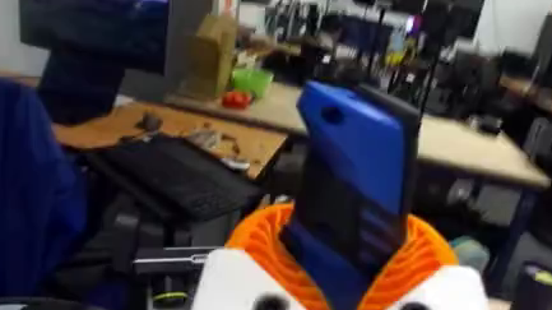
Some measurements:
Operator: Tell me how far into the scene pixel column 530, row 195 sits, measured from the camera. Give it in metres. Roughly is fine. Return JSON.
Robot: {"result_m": 1.8}
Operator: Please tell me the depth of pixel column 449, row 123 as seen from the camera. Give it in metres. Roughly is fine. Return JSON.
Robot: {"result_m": 2.5}
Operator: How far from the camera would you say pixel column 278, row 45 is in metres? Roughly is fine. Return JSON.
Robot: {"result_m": 3.8}
